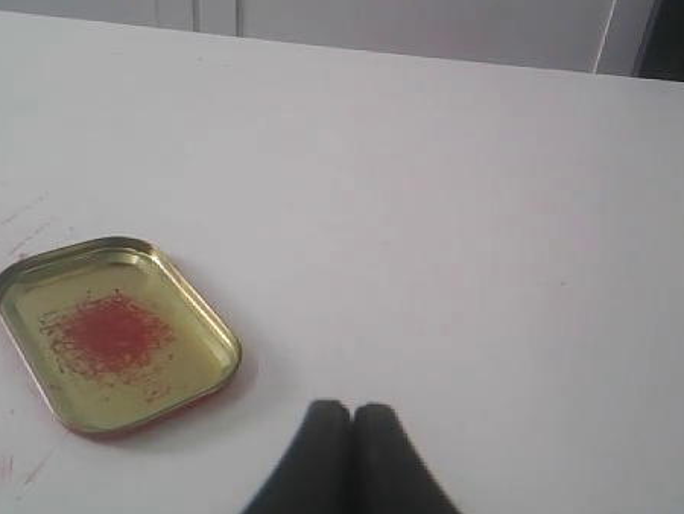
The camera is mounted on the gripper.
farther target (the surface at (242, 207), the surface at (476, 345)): The surface at (242, 207).
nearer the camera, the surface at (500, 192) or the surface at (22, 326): The surface at (22, 326).
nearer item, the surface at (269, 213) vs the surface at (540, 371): The surface at (540, 371).
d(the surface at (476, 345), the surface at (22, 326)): 232 mm.
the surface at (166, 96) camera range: 614 mm.
